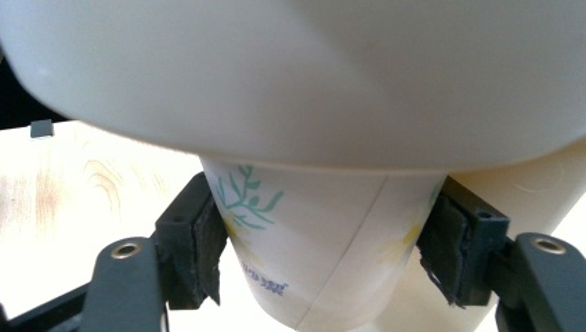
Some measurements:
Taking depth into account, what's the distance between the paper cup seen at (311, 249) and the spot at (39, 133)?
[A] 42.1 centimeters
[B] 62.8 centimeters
[A] 42.1 centimeters
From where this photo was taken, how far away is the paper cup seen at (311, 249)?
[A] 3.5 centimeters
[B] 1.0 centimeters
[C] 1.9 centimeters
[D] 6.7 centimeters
[D] 6.7 centimeters
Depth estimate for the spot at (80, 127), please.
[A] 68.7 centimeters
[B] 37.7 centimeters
[B] 37.7 centimeters
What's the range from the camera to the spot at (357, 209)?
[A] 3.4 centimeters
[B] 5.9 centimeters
[B] 5.9 centimeters
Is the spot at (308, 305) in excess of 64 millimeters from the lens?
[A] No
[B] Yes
[B] Yes
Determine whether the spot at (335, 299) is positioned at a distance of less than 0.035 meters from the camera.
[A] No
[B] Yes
[A] No
